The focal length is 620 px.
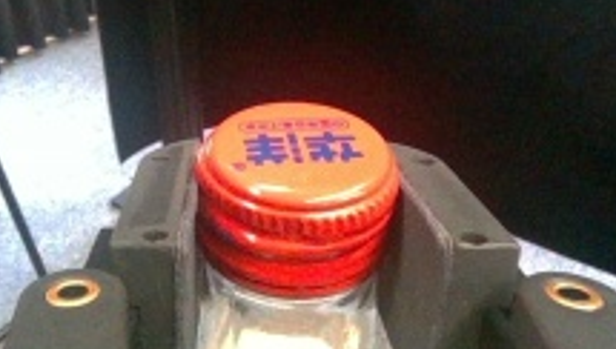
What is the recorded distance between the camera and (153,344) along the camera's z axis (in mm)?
78

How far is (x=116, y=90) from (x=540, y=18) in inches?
34.68

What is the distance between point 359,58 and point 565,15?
1.314ft

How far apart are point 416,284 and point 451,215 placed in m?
0.011

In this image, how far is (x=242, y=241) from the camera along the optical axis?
3.42 inches

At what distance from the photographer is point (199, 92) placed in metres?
1.516

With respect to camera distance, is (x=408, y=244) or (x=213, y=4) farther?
(x=213, y=4)

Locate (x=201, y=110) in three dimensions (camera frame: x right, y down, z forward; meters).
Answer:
(-0.270, -0.162, 1.550)

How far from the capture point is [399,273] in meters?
0.093

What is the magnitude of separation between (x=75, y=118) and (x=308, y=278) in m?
2.040

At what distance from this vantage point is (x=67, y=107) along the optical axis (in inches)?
79.53

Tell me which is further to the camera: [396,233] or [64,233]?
[64,233]

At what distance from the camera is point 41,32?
7.542 ft

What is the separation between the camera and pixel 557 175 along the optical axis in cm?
126.7

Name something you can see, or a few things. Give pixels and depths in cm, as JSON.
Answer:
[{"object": "orange screw cap", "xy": [299, 167], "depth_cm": 9.1}, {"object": "bottle", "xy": [296, 304], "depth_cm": 9.2}]

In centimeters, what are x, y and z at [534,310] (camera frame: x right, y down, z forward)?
(2.5, 1.5, 7.2)

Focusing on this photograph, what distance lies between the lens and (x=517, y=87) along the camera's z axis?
1211 mm

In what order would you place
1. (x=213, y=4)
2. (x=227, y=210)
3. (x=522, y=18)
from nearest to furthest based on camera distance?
1. (x=227, y=210)
2. (x=522, y=18)
3. (x=213, y=4)
